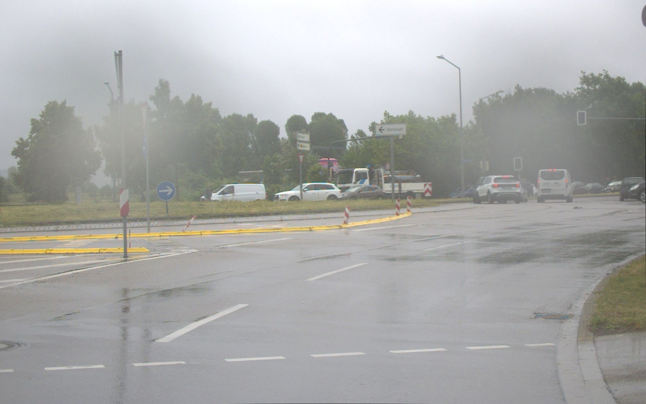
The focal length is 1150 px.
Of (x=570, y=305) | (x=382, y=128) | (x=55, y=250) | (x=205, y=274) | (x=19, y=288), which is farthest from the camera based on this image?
(x=382, y=128)

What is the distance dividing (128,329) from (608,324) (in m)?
11.7

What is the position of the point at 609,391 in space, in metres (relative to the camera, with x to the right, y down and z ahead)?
(2.07, 1.38, 8.27)

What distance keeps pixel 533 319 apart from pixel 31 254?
12.2 m

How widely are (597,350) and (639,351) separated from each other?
48 cm

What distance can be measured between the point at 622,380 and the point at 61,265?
45.5 ft

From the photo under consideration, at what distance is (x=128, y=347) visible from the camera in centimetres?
2084

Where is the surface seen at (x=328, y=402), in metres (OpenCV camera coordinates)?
(0.05, 1.37, 7.79)

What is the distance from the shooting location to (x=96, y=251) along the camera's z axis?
2197cm

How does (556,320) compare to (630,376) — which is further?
(556,320)

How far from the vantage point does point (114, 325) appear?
20693mm

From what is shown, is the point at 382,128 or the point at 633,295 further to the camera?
the point at 382,128

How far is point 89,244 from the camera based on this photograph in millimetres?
24473

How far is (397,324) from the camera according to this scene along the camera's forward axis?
45702mm

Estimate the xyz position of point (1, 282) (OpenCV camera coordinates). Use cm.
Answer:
(-450, 119, 1623)

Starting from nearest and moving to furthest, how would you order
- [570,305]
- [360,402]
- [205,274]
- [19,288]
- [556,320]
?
[360,402], [556,320], [570,305], [19,288], [205,274]

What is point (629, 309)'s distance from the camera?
39.2ft

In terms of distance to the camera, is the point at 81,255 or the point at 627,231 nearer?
the point at 627,231

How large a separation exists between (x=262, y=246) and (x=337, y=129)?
73.9 ft

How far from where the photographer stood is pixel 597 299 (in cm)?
1290

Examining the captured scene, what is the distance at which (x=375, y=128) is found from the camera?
150ft

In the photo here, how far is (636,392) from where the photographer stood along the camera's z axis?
7.96 metres

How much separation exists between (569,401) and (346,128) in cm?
3807
